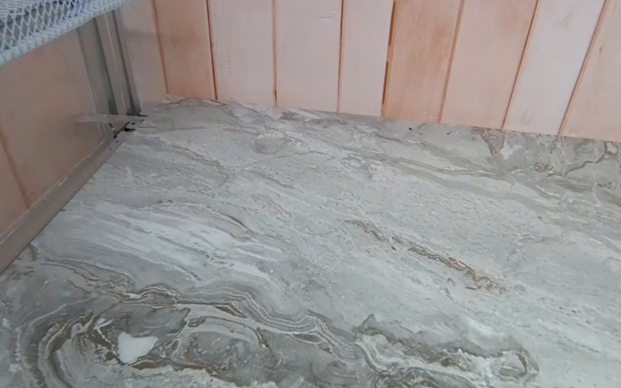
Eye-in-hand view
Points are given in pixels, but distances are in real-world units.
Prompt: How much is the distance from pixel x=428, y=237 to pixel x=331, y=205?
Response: ~8 cm.

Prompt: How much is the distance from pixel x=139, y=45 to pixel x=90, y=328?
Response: ~32 cm.

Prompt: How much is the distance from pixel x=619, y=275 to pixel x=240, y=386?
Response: ~27 cm.

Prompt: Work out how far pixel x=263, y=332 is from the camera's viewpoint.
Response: ~26 cm.

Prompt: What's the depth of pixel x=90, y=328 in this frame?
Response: ~26 cm.

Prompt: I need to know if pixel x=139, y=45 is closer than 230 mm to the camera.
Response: No.

